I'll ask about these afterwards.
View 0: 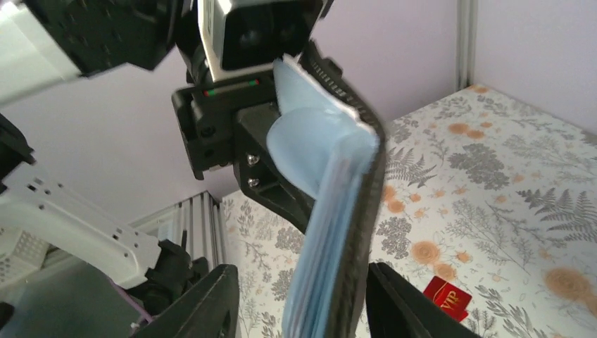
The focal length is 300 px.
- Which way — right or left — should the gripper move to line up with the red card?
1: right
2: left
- 1
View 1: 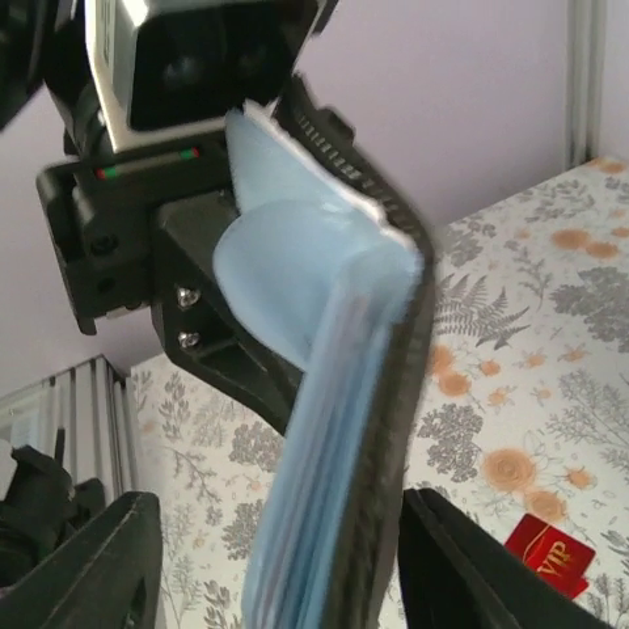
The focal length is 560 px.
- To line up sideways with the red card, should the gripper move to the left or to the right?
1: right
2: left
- 1
